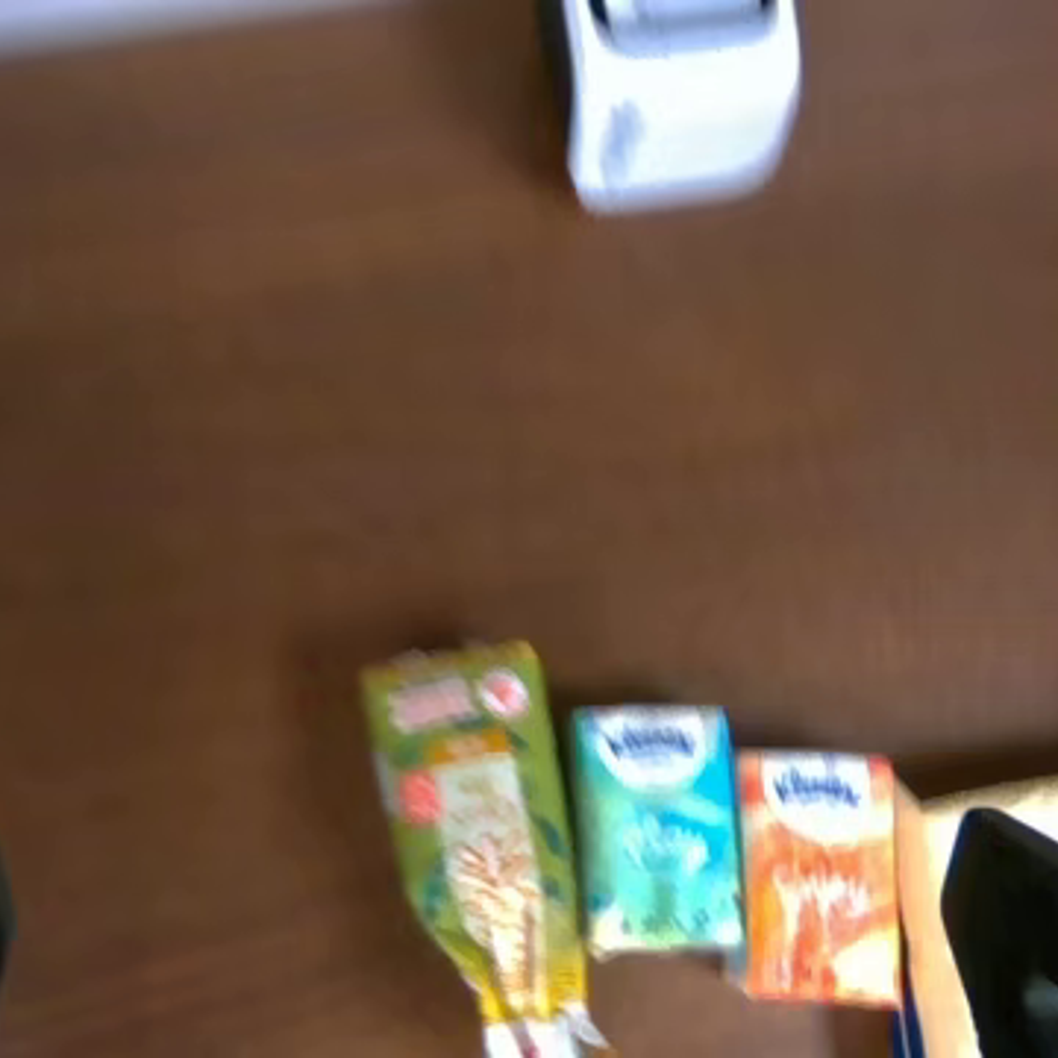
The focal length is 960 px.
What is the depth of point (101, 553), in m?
0.351
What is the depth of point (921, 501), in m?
0.373
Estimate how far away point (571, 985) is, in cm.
27.2
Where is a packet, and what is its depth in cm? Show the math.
Pixel: (454, 703)
Opposite edges: (402, 872), (569, 841)
Apparent size = √((569 − 402)² + (872 − 841)²) = 170 px
Actual size ≈ 5.0 cm
Depth = focal length × actual size ÷ apparent size = 960 × 5.0 ÷ 170 = 28.2 cm
